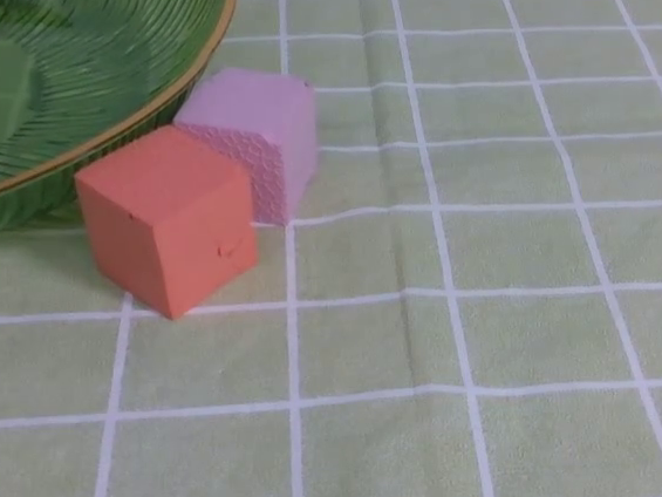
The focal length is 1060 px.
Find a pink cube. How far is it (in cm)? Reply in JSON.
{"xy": [248, 110], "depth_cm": 34.8}
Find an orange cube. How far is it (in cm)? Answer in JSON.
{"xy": [165, 192], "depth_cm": 31.5}
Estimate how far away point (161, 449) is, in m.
0.292
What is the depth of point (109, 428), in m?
0.298
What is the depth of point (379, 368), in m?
0.317
